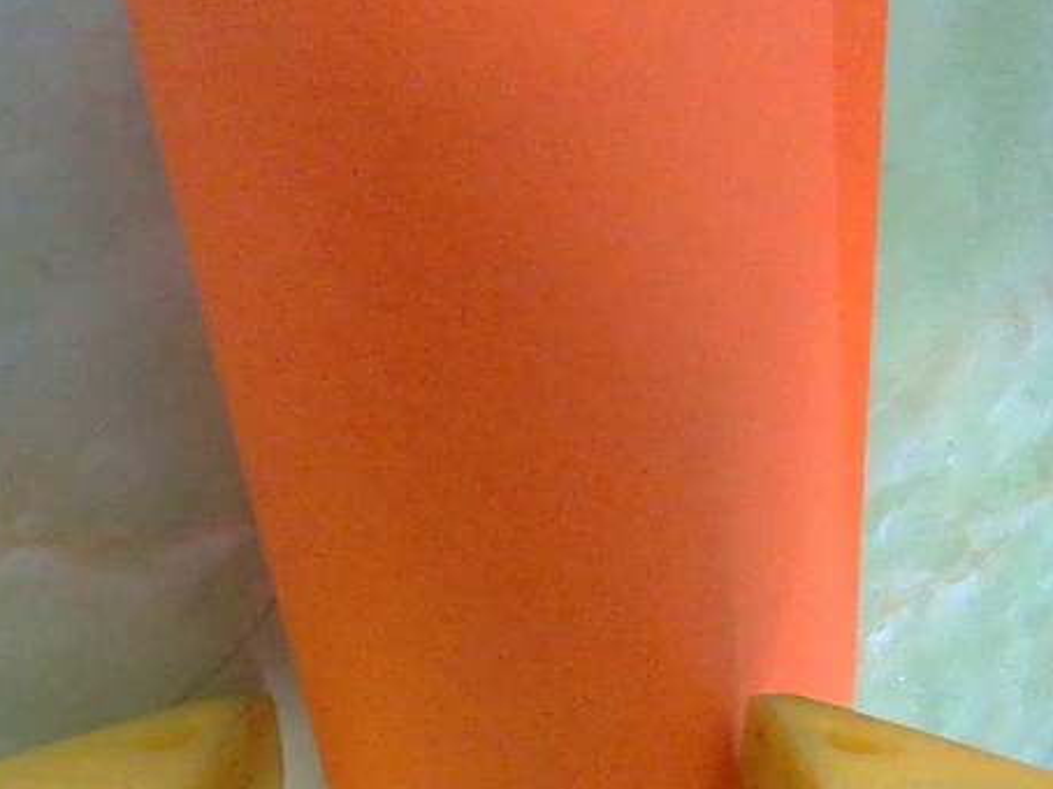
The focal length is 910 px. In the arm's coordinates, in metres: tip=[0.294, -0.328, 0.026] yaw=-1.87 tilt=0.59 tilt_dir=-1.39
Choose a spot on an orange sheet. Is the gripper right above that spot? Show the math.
Orange sheet: at (495, 107)
Going straight down, the gripper lands at: (509, 683)
Error right in the image: about -0.005 m
Error up in the image: about 0.057 m
Image right, in the arm's axes = (cos(yaw), sin(yaw)) = (cos(-1.87), sin(-1.87)) = (-0.295, -0.956)
Image up, in the arm's axes = (-sin(yaw), cos(yaw)) = (0.956, -0.295)
Move = error right * image right + error up * image up = -0.005 * (-0.295, -0.956) + 0.057 * (0.956, -0.295) = (0.056, -0.012) m
Target = tip + move = (0.294, -0.328) + (0.056, -0.012) = (0.350, -0.340) m
Length of the move = sqrt(0.056^2 + (-0.012)^2) = 0.057 m
Lined up (within 0.02 m)? 0.057 >= 0.02, so no
